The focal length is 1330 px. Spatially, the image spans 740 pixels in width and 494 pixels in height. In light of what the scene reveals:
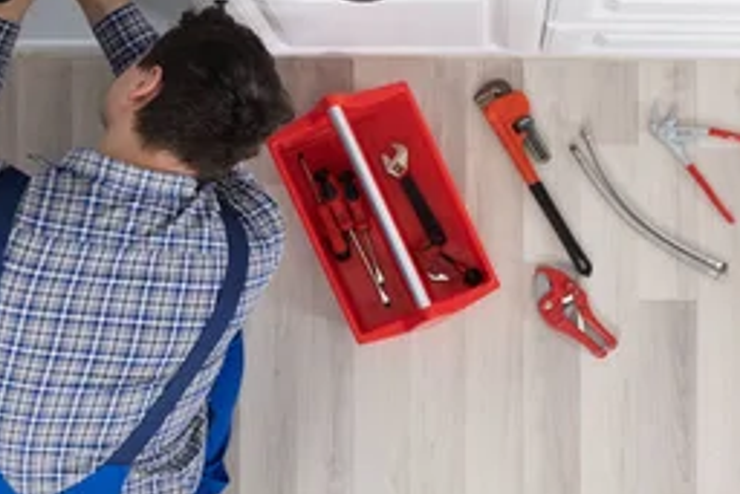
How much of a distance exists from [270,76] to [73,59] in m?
0.86

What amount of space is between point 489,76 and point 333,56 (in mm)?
299

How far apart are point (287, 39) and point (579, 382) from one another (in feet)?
2.82

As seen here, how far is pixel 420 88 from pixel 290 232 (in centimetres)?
37

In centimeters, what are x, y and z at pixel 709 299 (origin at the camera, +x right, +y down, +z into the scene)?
(65, 10, 253)

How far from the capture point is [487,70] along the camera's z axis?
250 cm

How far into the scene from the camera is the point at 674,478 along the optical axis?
101 inches

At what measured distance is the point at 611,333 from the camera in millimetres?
2530

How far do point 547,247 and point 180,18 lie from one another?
0.92 meters

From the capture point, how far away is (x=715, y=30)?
6.83 feet

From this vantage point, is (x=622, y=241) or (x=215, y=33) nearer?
(x=215, y=33)

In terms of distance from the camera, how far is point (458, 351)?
2.54 m

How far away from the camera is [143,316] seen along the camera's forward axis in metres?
1.78

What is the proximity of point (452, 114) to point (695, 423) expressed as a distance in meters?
0.75

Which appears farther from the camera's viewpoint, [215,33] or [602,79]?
[602,79]

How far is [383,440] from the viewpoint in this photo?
257 centimetres

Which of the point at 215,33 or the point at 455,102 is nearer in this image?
the point at 215,33

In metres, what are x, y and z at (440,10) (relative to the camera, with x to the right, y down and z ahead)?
(0.11, -0.36, 1.99)

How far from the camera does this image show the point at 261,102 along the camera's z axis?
1790 mm

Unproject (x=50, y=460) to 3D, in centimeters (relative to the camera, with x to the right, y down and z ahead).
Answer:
(-45, 30, 191)

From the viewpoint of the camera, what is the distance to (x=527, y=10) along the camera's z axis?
1.97m
